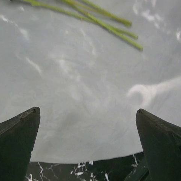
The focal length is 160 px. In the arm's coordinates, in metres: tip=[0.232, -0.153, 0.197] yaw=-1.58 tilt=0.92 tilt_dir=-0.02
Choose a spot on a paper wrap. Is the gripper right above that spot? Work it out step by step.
Paper wrap: pixel (83, 94)
Going straight down, the gripper lands at: (88, 104)
Gap right in the picture ≈ -0.008 m
Gap up in the picture ≈ 0.020 m
Picture right, in the arm's axes = (cos(yaw), sin(yaw)) = (cos(-1.58), sin(-1.58)) = (-0.009, -1.000)
Picture up, in the arm's axes = (-sin(yaw), cos(yaw)) = (1.000, -0.009)
Move = gap right × picture right + gap up × picture up = -0.008 × (-0.009, -1.000) + 0.020 × (1.000, -0.009) = (0.020, 0.008) m
Target = tip + move = (0.232, -0.153) + (0.020, 0.008) = (0.252, -0.145) m
Distance to move = √(0.020² + 0.008²) = 0.022 m
Lined up (within 0.02 m)? 0.022 ≥ 0.02, so no
